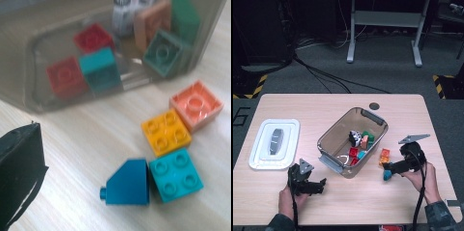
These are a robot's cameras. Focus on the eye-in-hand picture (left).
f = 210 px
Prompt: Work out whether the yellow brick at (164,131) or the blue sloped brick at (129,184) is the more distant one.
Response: yellow brick

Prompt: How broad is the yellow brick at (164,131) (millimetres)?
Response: 33

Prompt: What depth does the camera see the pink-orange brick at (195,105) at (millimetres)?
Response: 177

